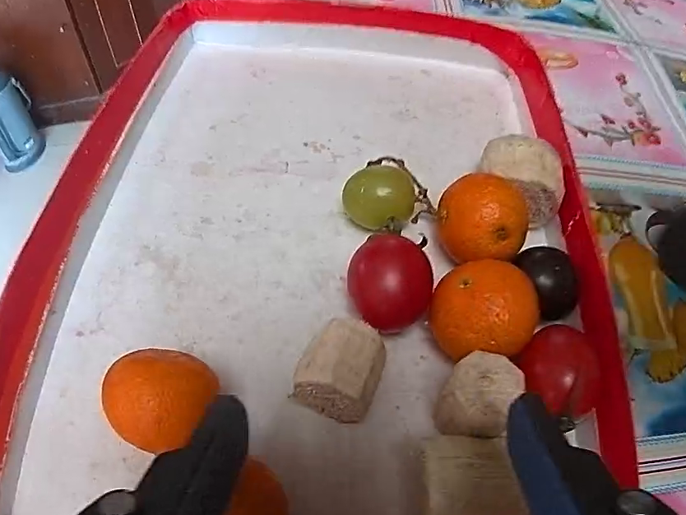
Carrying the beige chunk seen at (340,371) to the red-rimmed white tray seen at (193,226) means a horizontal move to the left in the frame.
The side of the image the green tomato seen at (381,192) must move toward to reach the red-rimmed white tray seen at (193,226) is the left.
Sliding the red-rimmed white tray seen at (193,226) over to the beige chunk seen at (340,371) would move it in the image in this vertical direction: down.
